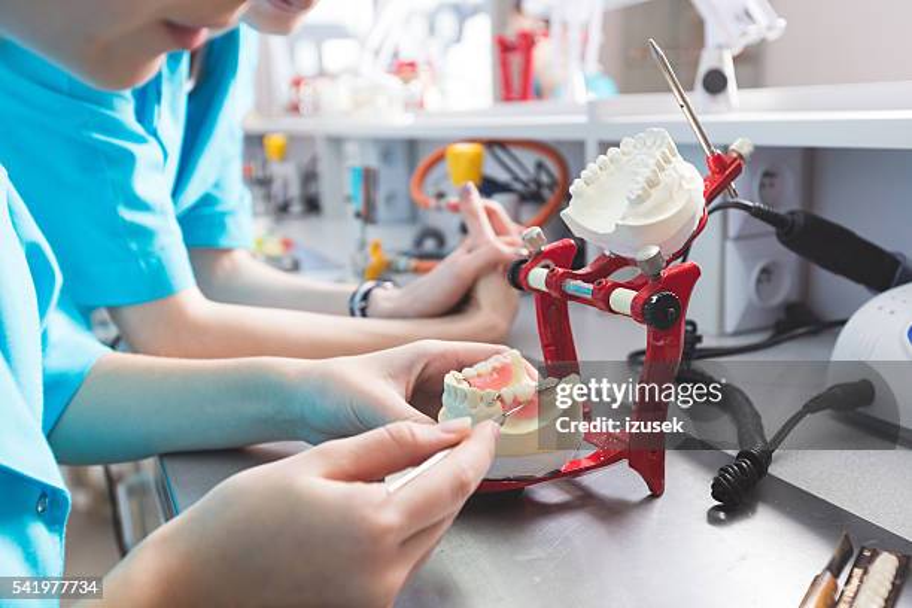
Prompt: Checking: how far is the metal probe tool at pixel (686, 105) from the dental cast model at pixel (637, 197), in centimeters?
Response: 10.8 cm

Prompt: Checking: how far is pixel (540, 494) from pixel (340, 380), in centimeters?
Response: 11.5 cm

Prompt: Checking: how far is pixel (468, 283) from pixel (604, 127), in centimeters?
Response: 17.1 cm

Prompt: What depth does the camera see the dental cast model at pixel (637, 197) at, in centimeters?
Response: 55.2 cm

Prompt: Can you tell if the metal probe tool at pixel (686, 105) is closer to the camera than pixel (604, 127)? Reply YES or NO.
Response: YES

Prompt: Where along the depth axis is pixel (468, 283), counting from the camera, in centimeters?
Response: 89.5 cm

